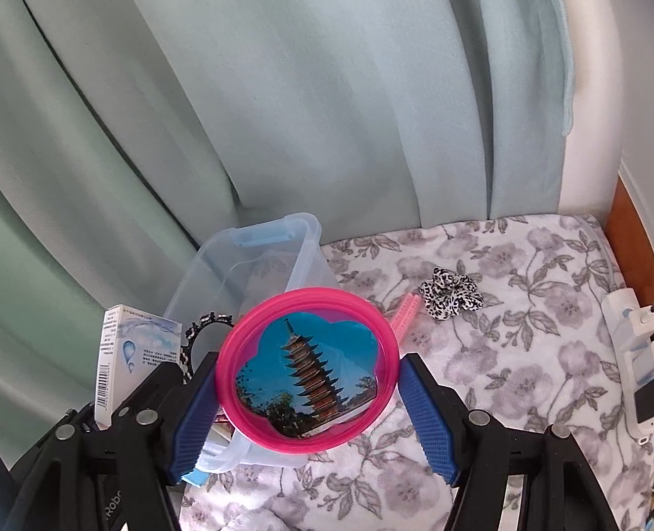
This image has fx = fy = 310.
Query: Is pixel (265, 100) less than 10 centimetres from the camera? Reply YES or NO.
Result: NO.
Query: Is pixel (523, 275) less than 87 centimetres from the camera? Reply YES or NO.
Result: YES.
Query: Is pixel (203, 98) less than 70 centimetres from the camera? Reply YES or NO.
Result: YES.
Query: Is pixel (158, 234) less than 30 centimetres from the camera? Reply YES or NO.
Result: NO.
Query: Is pixel (242, 75) less than 20 centimetres from the camera? Reply YES or NO.
Result: NO.
Query: Is pixel (474, 392) less than 14 centimetres from the camera? Reply YES or NO.
Result: NO.
Query: Tell me the distance from the viewpoint to pixel (468, 119). Use cm.
Result: About 28.7 centimetres.
